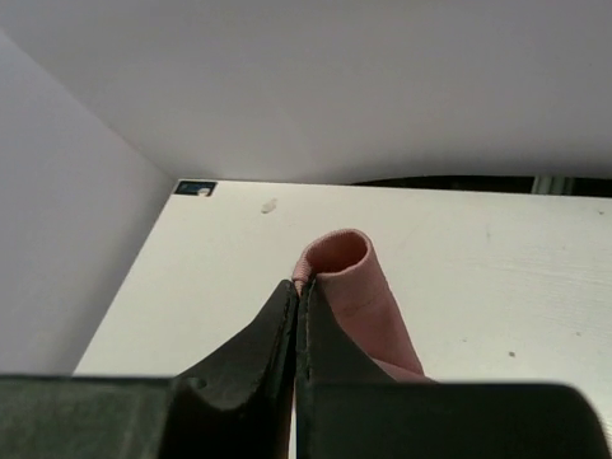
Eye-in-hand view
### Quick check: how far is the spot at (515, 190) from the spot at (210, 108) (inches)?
It comes to 18.9 inches.

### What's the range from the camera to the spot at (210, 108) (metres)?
Roughly 0.802 metres.

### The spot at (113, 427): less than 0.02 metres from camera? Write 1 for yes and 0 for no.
0

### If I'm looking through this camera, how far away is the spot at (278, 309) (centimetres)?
Approximately 11.7 centimetres.

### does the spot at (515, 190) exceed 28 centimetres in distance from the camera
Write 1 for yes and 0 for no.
1

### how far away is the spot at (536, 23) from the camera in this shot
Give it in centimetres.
Maybe 47.3 centimetres.

